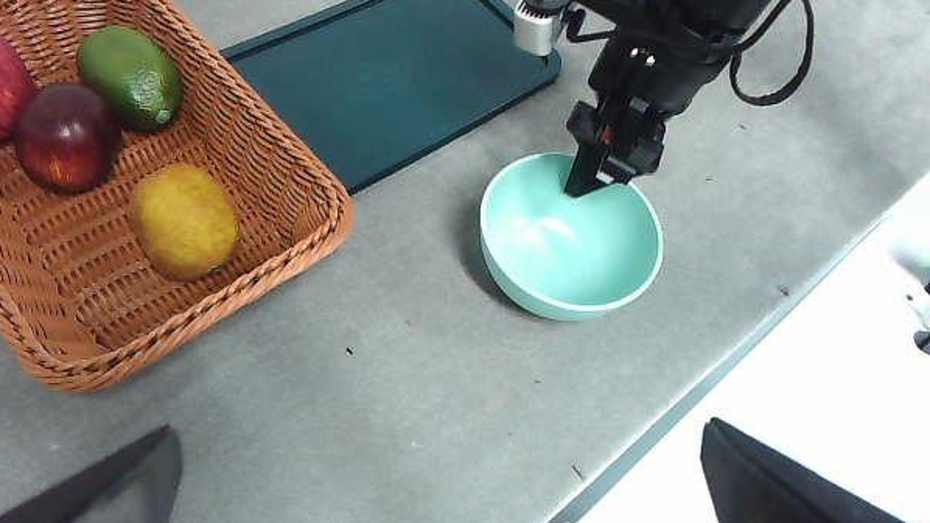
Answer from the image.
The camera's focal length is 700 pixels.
From the jaws, how far left or right is the yellow-brown fruit @ (184, 220)? A rough figure will do. Reply in plain English.
Around 152mm left.

Measure the sideways offset of the basket @ (30, 318) from the jaws. A rough figure will do. Reply in plain English.
Approximately 217mm left.

I need the approach-axis distance from the fingertips to the yellow-brown fruit @ (184, 220). A rough figure will do. Reply in plain English.
Estimated 291mm.

